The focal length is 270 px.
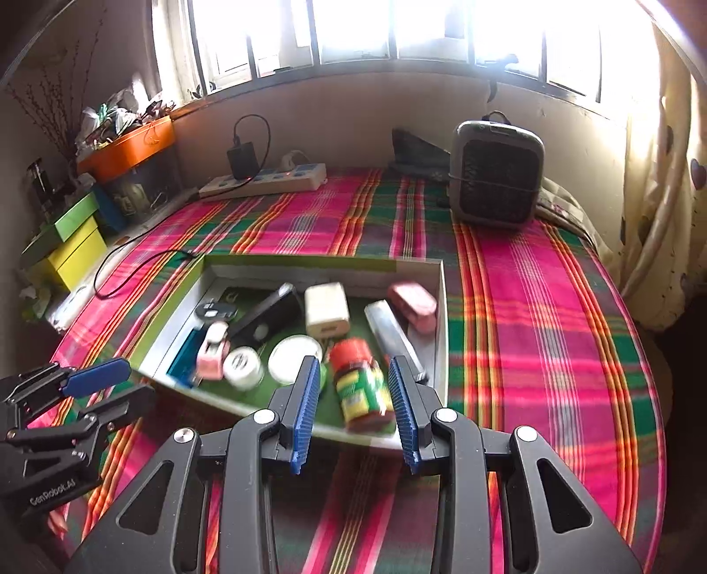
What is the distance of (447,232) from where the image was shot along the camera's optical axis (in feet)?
1.016

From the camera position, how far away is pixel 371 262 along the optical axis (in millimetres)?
227

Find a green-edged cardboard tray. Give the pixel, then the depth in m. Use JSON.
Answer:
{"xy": [318, 261], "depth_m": 0.238}

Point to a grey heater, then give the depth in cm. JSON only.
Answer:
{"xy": [497, 177], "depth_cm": 26.2}

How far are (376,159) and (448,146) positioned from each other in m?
0.141

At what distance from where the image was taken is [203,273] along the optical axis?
26.4 centimetres

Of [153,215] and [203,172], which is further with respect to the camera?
[203,172]

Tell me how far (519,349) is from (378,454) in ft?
0.453

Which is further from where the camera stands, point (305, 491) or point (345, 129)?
point (345, 129)

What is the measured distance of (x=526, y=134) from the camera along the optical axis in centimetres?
22.2

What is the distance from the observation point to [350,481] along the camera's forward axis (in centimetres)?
13.8

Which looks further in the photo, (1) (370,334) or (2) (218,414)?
(1) (370,334)

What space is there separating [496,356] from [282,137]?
1.731 feet

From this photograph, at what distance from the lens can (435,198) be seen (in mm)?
378

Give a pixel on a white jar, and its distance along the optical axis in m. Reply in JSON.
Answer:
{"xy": [242, 367], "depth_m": 0.178}

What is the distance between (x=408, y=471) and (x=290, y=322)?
150 mm

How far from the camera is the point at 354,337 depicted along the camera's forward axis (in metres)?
0.212

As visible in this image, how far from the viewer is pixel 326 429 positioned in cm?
16.2

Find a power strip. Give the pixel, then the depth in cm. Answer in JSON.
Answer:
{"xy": [265, 181], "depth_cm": 43.1}

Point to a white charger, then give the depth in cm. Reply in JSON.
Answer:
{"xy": [326, 307], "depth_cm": 20.9}

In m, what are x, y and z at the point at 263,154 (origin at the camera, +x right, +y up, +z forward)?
(-0.186, 0.300, 0.497)

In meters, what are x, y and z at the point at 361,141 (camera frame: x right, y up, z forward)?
(0.019, 0.290, 0.452)

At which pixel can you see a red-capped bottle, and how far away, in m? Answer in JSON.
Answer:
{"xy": [360, 389], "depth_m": 0.149}
